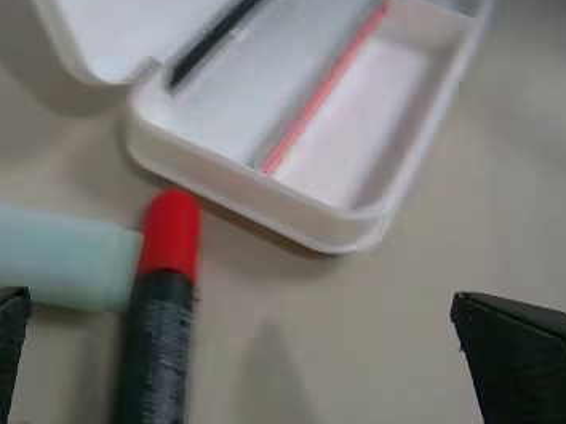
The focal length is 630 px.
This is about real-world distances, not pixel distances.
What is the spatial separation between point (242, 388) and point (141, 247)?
0.144 ft

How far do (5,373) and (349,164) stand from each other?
5.82 inches

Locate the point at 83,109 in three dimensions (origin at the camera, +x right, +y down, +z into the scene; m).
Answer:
(-0.063, -0.033, 0.198)

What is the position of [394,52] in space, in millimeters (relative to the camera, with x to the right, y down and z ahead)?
(43, -63, 262)

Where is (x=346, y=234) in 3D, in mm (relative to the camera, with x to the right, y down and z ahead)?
(17, 6, 179)

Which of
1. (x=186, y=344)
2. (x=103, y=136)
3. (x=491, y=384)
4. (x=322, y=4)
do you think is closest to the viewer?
(x=491, y=384)

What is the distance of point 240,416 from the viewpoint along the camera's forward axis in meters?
0.149

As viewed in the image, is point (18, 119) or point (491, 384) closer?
point (491, 384)

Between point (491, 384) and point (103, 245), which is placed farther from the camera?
point (103, 245)

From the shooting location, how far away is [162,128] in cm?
17.8

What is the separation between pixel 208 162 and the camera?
18.1cm

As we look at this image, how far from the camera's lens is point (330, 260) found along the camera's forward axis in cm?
18.9

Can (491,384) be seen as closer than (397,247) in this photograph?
Yes

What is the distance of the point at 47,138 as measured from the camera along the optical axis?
0.187 metres

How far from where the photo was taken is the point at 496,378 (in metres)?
0.093

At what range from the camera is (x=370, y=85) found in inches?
9.63

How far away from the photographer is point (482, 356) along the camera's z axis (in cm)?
9.7

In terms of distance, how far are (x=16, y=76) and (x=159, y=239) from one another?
8.5 centimetres

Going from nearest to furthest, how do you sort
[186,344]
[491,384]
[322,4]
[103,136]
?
[491,384]
[186,344]
[103,136]
[322,4]

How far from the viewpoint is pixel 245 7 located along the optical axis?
0.246 meters

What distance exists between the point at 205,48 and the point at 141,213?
0.074 m

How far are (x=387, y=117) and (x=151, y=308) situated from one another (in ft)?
0.412

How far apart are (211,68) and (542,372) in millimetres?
172
